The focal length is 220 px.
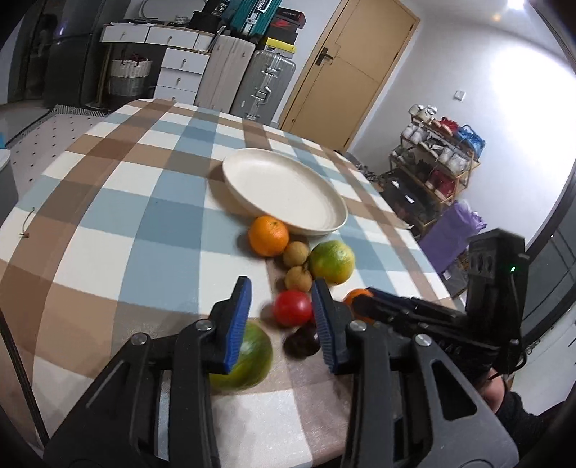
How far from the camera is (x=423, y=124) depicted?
4.954ft

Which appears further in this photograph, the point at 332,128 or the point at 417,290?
the point at 332,128

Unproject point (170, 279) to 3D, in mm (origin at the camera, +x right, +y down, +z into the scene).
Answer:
(-102, 49, 180)

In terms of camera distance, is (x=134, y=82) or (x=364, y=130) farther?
(x=364, y=130)

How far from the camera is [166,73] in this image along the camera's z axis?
4.574ft

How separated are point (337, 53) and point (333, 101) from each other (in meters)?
0.623

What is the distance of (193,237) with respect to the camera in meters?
0.229

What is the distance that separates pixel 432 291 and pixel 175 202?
0.486m

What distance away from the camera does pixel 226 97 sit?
1.682 m

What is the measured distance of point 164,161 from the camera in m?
0.309

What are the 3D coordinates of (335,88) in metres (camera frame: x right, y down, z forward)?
(0.629, -1.625, 2.207)

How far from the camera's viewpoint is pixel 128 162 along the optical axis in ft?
0.881

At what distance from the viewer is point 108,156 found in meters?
0.255

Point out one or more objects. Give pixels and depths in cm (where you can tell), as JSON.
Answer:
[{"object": "shoe rack", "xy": [441, 166], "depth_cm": 136.4}, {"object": "green citrus", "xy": [248, 356]}]

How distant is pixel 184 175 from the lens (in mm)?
303

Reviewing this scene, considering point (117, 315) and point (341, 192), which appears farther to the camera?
point (341, 192)

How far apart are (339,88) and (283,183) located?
2.483m

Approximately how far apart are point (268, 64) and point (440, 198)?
1757 millimetres
